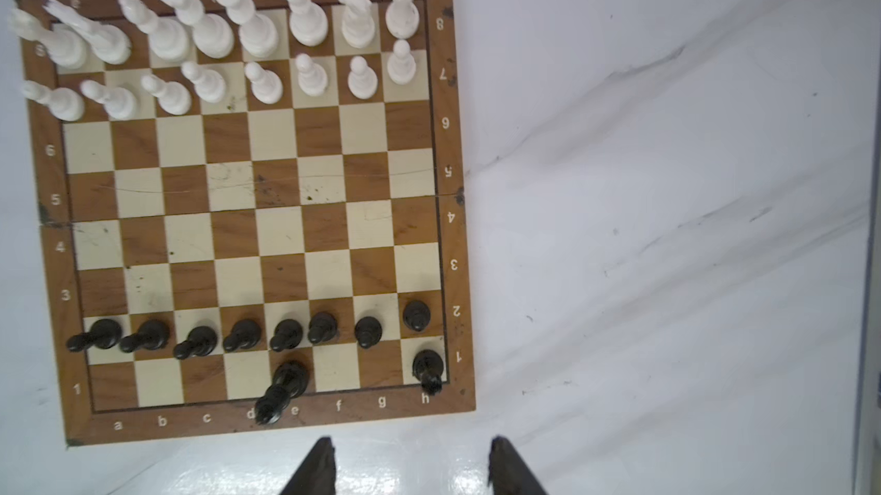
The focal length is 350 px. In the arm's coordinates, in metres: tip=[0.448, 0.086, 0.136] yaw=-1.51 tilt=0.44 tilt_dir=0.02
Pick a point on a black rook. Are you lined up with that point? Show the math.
Black rook: at (428, 365)
Where the gripper would land: (402, 346)
Error right in the image ≈ 0.014 m
Error up in the image ≈ -0.008 m
Image right, in the arm's axes = (cos(yaw), sin(yaw)) = (cos(-1.51), sin(-1.51)) = (0.061, -0.998)
Image up, in the arm's axes = (-sin(yaw), cos(yaw)) = (0.998, 0.061)
Move = error right × image right + error up × image up = 0.014 × (0.061, -0.998) + (-0.008) × (0.998, 0.061) = (-0.007, -0.014) m
Goal = tip + move = (0.448, 0.086) + (-0.007, -0.014) = (0.441, 0.072) m
Length of the move = √((-0.007)² + (-0.014)²) = 0.016 m
Lined up (within 0.02 m)? 0.016 < 0.02, so yes
